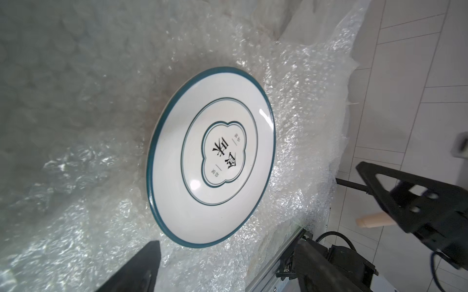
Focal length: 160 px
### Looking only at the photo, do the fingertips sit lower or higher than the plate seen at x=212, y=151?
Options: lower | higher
lower

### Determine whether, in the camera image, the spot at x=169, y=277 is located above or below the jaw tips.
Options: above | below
below

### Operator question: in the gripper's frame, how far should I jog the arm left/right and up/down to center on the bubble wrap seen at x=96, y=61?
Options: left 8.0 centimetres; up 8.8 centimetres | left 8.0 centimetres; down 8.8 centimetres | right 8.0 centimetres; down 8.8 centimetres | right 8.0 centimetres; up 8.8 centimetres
left 8.0 centimetres; up 8.8 centimetres

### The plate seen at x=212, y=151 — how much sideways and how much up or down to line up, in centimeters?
Left 1.9 centimetres; up 0.8 centimetres

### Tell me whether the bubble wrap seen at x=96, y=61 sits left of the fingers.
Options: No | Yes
Yes

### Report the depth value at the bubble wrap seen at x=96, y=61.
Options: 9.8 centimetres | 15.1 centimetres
9.8 centimetres

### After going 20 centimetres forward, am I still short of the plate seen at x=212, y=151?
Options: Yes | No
No

